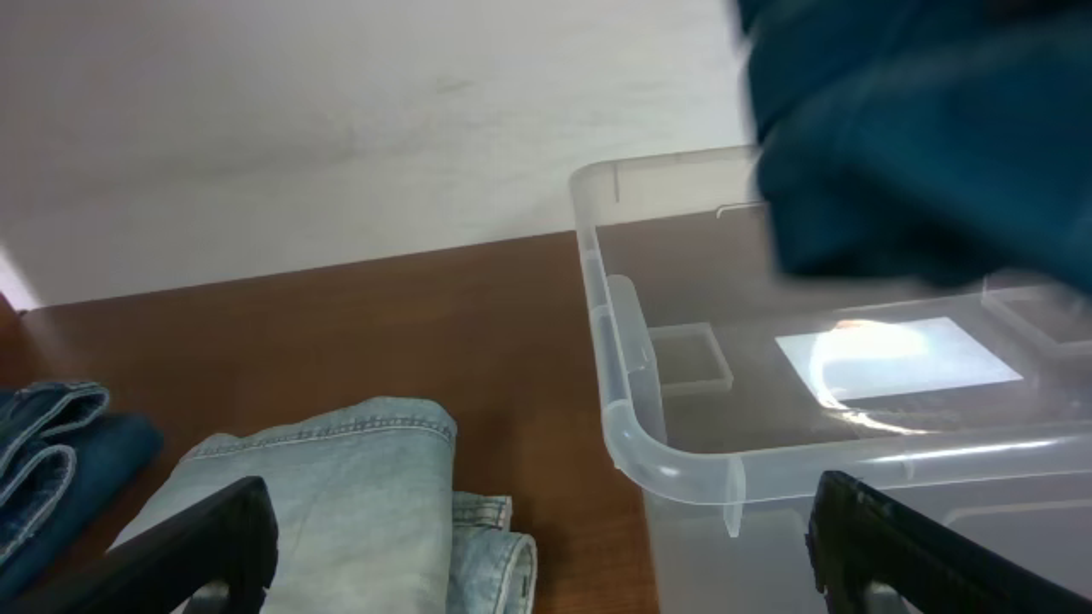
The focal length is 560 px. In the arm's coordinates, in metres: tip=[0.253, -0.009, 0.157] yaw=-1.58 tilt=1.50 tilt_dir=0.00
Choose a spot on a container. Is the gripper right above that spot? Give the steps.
Container: at (778, 377)
Going straight down, the gripper lands: below the image
Offset right in the image ≈ 0.137 m
Offset up in the image ≈ 0.230 m
Image right, in the arm's axes = (cos(yaw), sin(yaw)) = (cos(-1.58), sin(-1.58)) = (-0.009, -1.000)
Image up, in the arm's axes = (-sin(yaw), cos(yaw)) = (1.000, -0.009)
Move = offset right × image right + offset up × image up = 0.137 × (-0.009, -1.000) + 0.230 × (1.000, -0.009) = (0.229, -0.139) m
Target = tip + move = (0.253, -0.009) + (0.229, -0.139) = (0.482, -0.148) m
Length of the move = √(0.229² + (-0.139)²) = 0.268 m
Lined up (within 0.02 m)? 0.268 ≥ 0.02, so no
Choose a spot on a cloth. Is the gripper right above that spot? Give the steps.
Cloth: at (381, 534)
Going straight down, the gripper lands: below the image
Offset right in the image ≈ -0.090 m
Offset up in the image ≈ 0.100 m
Image right, in the arm's axes = (cos(yaw), sin(yaw)) = (cos(-1.58), sin(-1.58)) = (-0.009, -1.000)
Image up, in the arm's axes = (-sin(yaw), cos(yaw)) = (1.000, -0.009)
Move = offset right × image right + offset up × image up = -0.090 × (-0.009, -1.000) + 0.100 × (1.000, -0.009) = (0.101, 0.089) m
Target = tip + move = (0.253, -0.009) + (0.101, 0.089) = (0.354, 0.080) m
Length of the move = √(0.101² + 0.089²) = 0.135 m
Lined up (within 0.02 m)? 0.135 ≥ 0.02, so no
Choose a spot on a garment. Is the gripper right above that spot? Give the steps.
Garment: at (74, 451)
Going straight down, the gripper lands: below the image
Offset right in the image ≈ -0.274 m
Offset up in the image ≈ 0.156 m
Image right, in the arm's axes = (cos(yaw), sin(yaw)) = (cos(-1.58), sin(-1.58)) = (-0.009, -1.000)
Image up, in the arm's axes = (-sin(yaw), cos(yaw)) = (1.000, -0.009)
Move = offset right × image right + offset up × image up = -0.274 × (-0.009, -1.000) + 0.156 × (1.000, -0.009) = (0.158, 0.273) m
Target = tip + move = (0.253, -0.009) + (0.158, 0.273) = (0.411, 0.264) m
Length of the move = √(0.158² + 0.273²) = 0.315 m
Lined up (within 0.02 m)? 0.315 ≥ 0.02, so no
